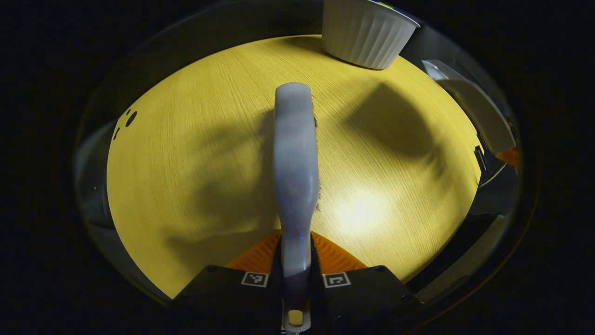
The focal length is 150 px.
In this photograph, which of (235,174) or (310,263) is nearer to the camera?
(310,263)

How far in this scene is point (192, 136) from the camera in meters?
0.160

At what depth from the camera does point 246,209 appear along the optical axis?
145 mm

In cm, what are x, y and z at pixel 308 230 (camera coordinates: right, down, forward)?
(0.9, 5.1, 10.5)

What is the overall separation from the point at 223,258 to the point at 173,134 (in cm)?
20.6

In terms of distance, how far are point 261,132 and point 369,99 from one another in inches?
7.09

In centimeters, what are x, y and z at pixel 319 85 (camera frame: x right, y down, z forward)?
(3.4, -14.8, 19.0)

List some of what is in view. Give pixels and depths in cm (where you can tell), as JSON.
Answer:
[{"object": "yellow tabletop", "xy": [195, 153], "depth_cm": 15.5}, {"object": "pale small broom", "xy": [295, 158], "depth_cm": 10.7}, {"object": "dustpan", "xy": [469, 109]}, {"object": "bin", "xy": [367, 32]}]

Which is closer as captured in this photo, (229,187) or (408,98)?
(229,187)

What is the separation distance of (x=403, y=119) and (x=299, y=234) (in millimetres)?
249

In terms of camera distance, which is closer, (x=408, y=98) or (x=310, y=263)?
(x=310, y=263)

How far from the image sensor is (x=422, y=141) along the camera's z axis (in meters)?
0.181

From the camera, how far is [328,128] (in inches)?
6.82

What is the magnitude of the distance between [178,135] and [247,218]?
167mm

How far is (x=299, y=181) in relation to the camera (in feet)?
0.344

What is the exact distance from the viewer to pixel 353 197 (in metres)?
0.154

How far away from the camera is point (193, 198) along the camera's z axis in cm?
14.2

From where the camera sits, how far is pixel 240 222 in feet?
0.463
